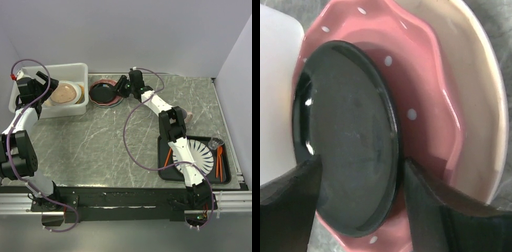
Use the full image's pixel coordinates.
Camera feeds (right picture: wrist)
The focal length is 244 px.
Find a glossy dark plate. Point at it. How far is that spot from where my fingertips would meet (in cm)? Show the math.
Where the fingertips would meet: at (360, 161), depth ~ 14.9 cm
Glossy dark plate: at (347, 144), depth ~ 17.8 cm
Forward = object depth - fingertip depth = 17.8 - 14.9 = 2.9 cm
Right of the fingertips ~ -1.1 cm
Down from the fingertips ~ -0.8 cm
Total distance = sqrt(forward**2 + right**2 + down**2) = sqrt(2.9**2 + (-1.1)**2 + (-0.8)**2) = 3.2 cm
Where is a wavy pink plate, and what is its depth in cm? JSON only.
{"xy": [420, 89], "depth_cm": 14.4}
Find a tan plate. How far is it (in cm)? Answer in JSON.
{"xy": [476, 95], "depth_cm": 12.6}
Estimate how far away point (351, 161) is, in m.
0.17
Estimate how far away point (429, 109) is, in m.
0.14
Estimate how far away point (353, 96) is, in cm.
16.4
